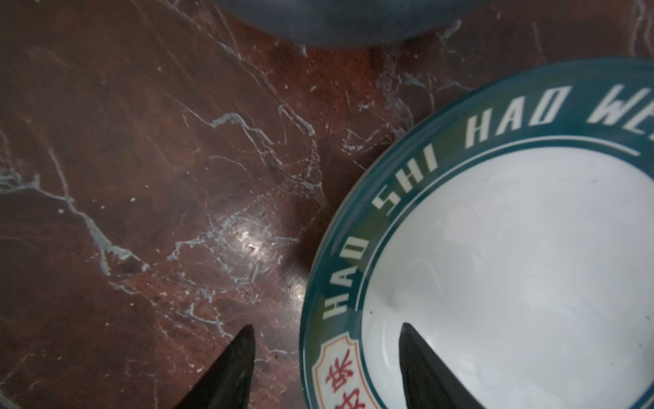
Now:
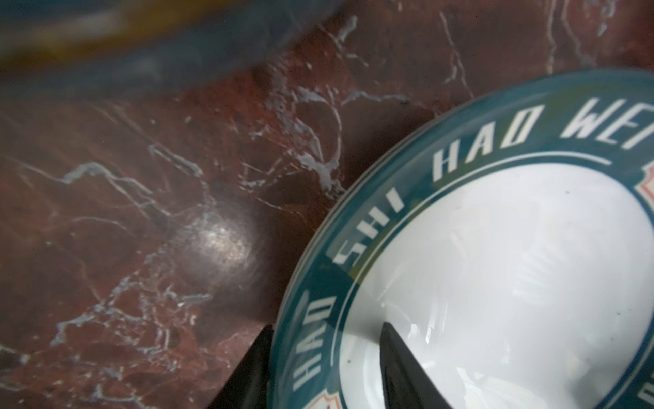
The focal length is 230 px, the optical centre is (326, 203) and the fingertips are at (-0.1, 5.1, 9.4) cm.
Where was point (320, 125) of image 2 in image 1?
[416, 105]
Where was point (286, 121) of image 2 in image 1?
[389, 99]
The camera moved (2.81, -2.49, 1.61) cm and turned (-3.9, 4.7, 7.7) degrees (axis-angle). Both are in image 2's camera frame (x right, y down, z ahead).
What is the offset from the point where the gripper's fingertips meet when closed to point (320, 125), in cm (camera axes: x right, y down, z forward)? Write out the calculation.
Same point in image 1: (416, 105)
Lens distortion: small
Without the rotation = (416, 105) rotated by (3.9, -4.7, -7.7) degrees = (383, 79)
Disparity in x = 383 - 320 = 63 px
Pixels from centre = 383 - 326 = 57 px
Depth = (focal length * move right - pixels from centre * move ahead) / disparity = (230 * 2.81 - 57 * 1.61) / 63 = (646.3 - 91.77) / 63 = 554.53 / 63 = 8.8 cm
Right of the camera ≈ -0.2 cm
Down from the camera ≈ -2.8 cm
From the fingertips = (right, down, depth) - fingertips = (-0.2, -2.8, 8.8) - (-0.1, 5.1, 9.4) = (-0.1, -7.9, -0.6) cm
Between the fingers? no
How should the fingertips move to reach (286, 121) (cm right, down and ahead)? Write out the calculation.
Same point in image 1: (389, 99)
Lens distortion: small
Without the rotation = (389, 99) rotated by (3.9, -4.7, -7.7) degrees = (355, 75)
Disparity in x = 355 - 286 = 69 px
Pixels from centre = 355 - 326 = 29 px
Depth = (focal length * move right - pixels from centre * move ahead) / disparity = (230 * 2.81 - 29 * 1.61) / 69 = (646.3 - 46.69) / 69 = 599.61 / 69 = 8.7 cm
Right of the camera ≈ -1.5 cm
Down from the camera ≈ -2.9 cm
From the fingertips = (right, down, depth) - fingertips = (-1.5, -2.9, 8.7) - (-0.1, 5.1, 9.4) = (-1.4, -8.0, -0.7) cm
Between the fingers? no
